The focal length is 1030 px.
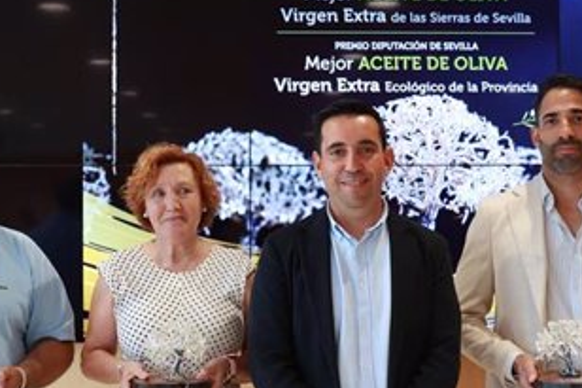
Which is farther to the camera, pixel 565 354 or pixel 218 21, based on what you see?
pixel 218 21

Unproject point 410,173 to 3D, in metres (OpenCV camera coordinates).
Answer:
(0.47, -0.08, 4.04)

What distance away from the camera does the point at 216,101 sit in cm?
403

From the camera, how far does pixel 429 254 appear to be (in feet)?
8.72

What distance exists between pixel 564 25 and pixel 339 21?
2.90 feet

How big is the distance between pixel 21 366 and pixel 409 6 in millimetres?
2174

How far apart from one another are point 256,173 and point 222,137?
192 mm

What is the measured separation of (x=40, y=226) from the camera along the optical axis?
157 inches

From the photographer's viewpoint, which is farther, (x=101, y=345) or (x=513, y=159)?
(x=513, y=159)

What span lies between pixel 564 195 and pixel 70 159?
6.47 feet

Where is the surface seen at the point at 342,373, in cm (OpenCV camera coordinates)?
(13, 45, 257)

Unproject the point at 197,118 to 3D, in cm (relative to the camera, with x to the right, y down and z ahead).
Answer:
(-36, -29, 402)

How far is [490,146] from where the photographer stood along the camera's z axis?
160 inches

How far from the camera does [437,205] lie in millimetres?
4045

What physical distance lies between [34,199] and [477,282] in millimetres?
1872

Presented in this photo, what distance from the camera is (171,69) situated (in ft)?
13.2

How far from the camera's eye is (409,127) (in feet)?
13.3

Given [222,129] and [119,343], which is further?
[222,129]

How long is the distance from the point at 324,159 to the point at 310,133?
54.2 inches

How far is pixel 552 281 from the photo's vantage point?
2833mm

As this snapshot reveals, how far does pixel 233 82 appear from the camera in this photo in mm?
4034
